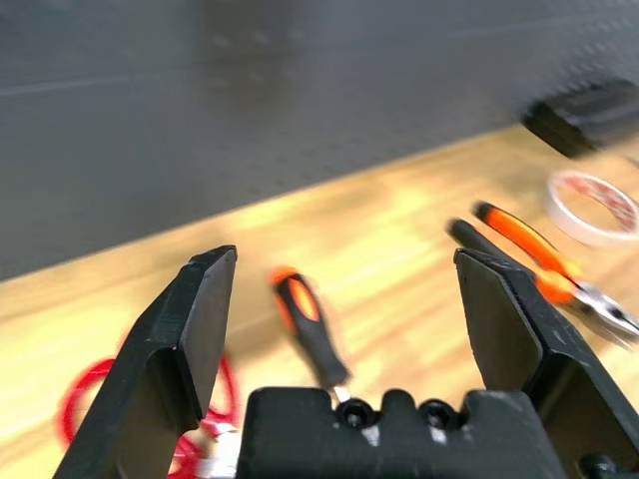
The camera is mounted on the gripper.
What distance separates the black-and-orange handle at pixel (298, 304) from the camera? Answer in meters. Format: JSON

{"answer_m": 0.254}

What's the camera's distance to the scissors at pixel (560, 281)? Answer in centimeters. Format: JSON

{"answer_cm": 30.2}

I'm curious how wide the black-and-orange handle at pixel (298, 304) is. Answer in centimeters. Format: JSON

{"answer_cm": 2.2}

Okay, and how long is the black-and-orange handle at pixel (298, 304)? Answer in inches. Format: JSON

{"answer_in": 3.4}

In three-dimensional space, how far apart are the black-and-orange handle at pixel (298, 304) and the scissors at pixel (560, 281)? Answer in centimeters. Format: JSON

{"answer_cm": 20.7}

